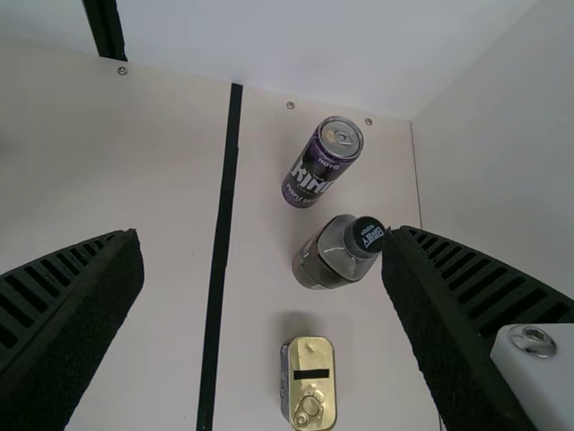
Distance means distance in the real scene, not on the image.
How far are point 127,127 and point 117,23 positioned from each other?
0.13 m

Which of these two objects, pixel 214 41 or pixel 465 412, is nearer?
pixel 465 412

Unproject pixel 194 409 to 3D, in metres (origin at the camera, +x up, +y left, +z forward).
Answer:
(-0.221, 0.106, 0.397)

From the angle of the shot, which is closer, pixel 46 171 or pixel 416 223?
pixel 46 171

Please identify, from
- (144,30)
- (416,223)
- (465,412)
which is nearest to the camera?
(465,412)

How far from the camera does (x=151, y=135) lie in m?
0.49

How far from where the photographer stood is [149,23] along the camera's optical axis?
46.1 centimetres

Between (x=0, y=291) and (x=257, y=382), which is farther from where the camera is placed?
(x=257, y=382)

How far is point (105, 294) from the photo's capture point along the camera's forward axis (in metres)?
0.09

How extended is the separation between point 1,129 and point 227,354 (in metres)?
0.40

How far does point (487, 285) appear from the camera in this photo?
0.08m

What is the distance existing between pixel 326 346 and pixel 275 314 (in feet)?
0.26

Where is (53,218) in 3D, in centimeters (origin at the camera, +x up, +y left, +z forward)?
(-0.4, 28.4, 42.3)

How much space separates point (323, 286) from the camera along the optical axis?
1.409 ft

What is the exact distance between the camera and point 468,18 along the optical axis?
0.44 meters

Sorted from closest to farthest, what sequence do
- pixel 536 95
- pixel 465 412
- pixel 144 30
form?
pixel 465 412 < pixel 536 95 < pixel 144 30

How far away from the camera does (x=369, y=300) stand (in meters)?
0.50

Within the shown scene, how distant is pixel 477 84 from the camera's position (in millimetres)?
492

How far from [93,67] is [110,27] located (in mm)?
69

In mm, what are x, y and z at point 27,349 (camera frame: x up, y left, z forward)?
(-25, 48, 65)

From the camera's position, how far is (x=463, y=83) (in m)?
0.52

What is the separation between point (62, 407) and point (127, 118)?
489 millimetres

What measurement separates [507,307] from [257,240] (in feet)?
1.38
